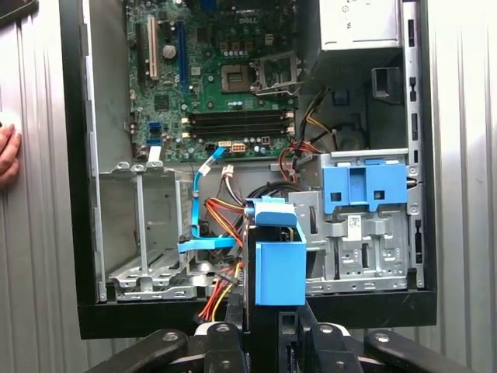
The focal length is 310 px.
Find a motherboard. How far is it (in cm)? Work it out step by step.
Pixel: (214, 71)
Endpoints: (130, 80), (297, 80)
Size in pixels = 297 - 130 = 167 px
True size: about 24.5 cm
Depth = focal length * true size / size in pixels = 310 * 24.5 / 167 = 45.5 cm
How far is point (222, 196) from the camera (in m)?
0.468
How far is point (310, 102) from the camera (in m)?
0.461
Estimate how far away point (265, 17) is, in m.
0.444
